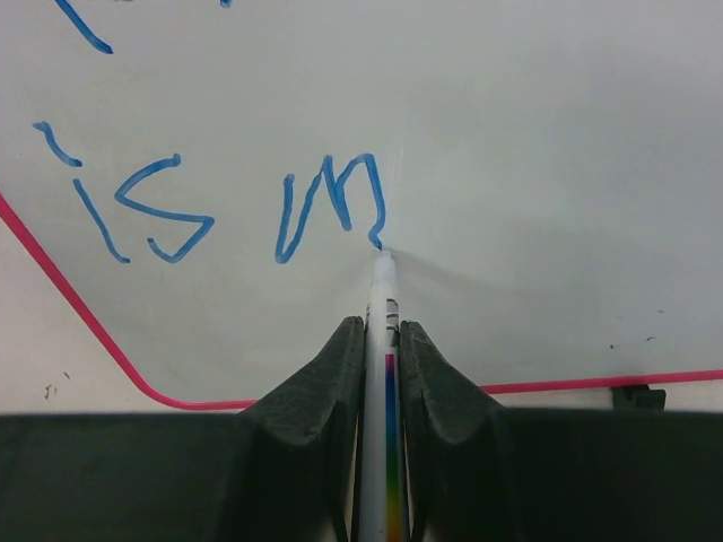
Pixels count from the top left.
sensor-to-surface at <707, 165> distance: 155 mm
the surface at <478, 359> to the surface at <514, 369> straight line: 19 mm
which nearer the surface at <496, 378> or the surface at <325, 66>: the surface at <325, 66>
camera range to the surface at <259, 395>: 258 mm
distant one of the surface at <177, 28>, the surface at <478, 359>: the surface at <478, 359>
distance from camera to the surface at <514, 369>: 227 mm
